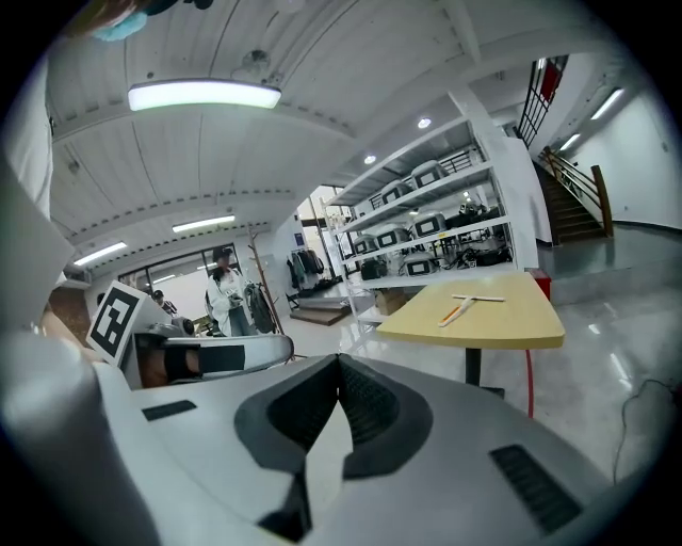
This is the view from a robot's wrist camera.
Depth of pixel (451, 226) from the viewer (meters)?
Maybe 1.38 m.
Depth of pixel (272, 166) from the viewer (meters)?
Maybe 2.25 m.
Depth of the squeegee at (466, 304) from the viewer (meters)?
Maybe 0.52 m.
Depth of pixel (393, 185) from the viewer (meters)?
Maybe 1.51 m.
